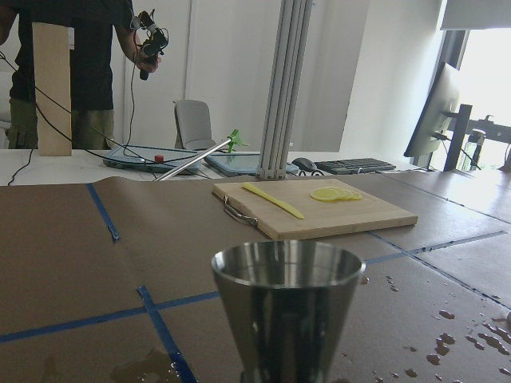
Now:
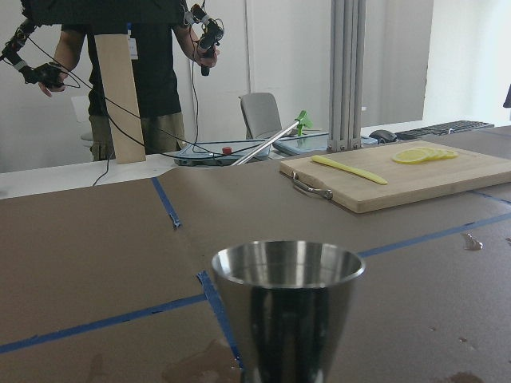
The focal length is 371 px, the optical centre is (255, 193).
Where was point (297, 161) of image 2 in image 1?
[229, 185]
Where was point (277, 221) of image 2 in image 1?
[209, 243]
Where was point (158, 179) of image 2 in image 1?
[94, 186]
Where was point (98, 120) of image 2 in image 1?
[21, 105]
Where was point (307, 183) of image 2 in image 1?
[237, 208]
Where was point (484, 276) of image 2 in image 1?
[366, 305]
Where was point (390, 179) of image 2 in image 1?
[306, 214]
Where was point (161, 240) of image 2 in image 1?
[101, 252]
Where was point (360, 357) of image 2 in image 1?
hidden
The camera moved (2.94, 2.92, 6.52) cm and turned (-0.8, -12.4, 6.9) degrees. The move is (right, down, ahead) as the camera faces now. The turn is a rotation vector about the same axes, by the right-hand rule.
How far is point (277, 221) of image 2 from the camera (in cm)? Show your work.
Match in image 1: (209, 243)
Lens distortion: small
Without the rotation = (209, 243) rotated by (0.8, 12.4, -6.9) degrees = (295, 238)
Disparity in x = 295 − 277 = 18 px
Pixels from centre = 295 − 255 = 40 px
Depth = (focal length × move right − pixels from centre × move ahead) / disparity = (371 × 2.94 − 40 × 6.52) / 18 = (1090.74 − 260.8) / 18 = 829.94 / 18 = 46.1 cm
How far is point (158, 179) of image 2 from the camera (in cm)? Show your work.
Match in image 1: (94, 186)
Lens distortion: small
Without the rotation = (94, 186) rotated by (0.8, 12.4, -6.9) degrees = (182, 195)
Disparity in x = 182 − 158 = 24 px
Pixels from centre = 182 − 255 = -73 px
Depth = (focal length × move right − pixels from centre × move ahead) / disparity = (371 × 2.94 − (-73) × 6.52) / 24 = (1090.74 − (-475.96)) / 24 = 1566.7 / 24 = 65.3 cm
